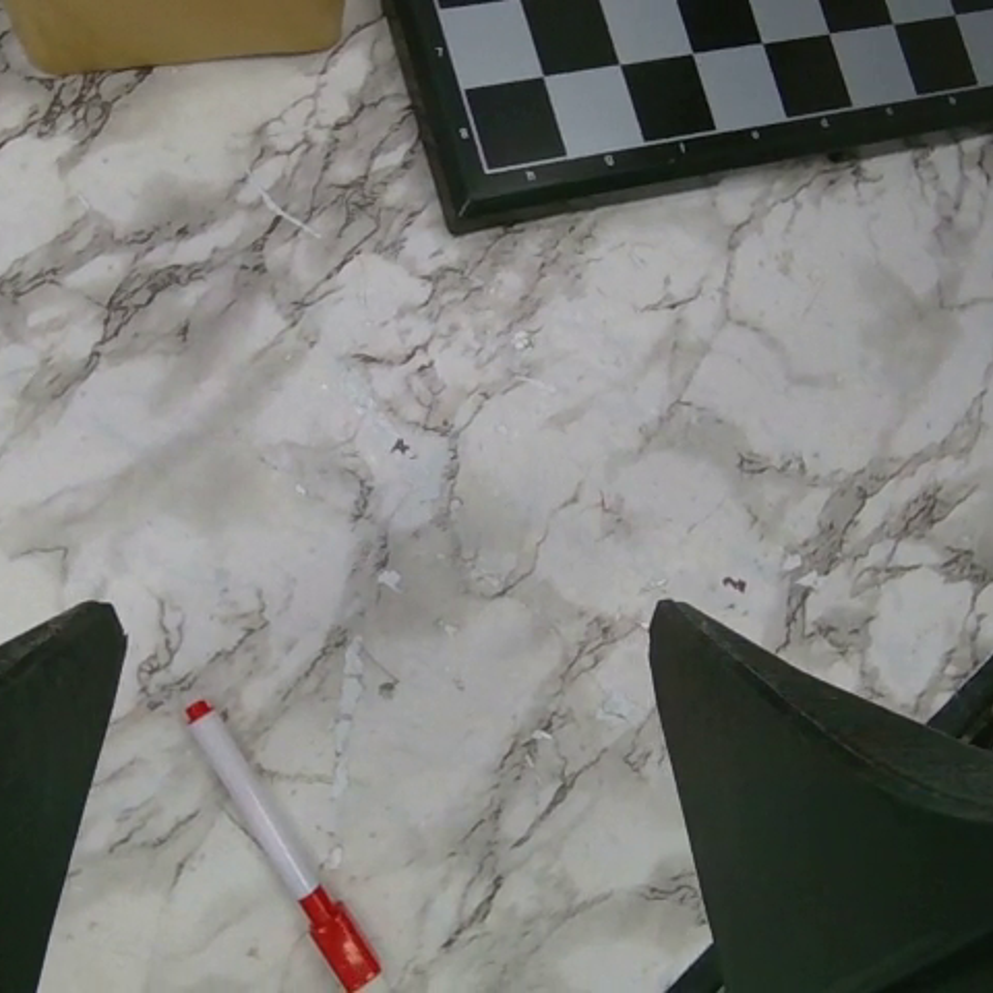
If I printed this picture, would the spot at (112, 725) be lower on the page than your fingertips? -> Yes.
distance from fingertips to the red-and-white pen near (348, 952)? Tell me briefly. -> About 182 mm.
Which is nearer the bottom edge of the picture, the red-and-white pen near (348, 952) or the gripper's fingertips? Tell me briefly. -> The red-and-white pen near (348, 952) is nearer the bottom of the picture than the gripper's fingertips.
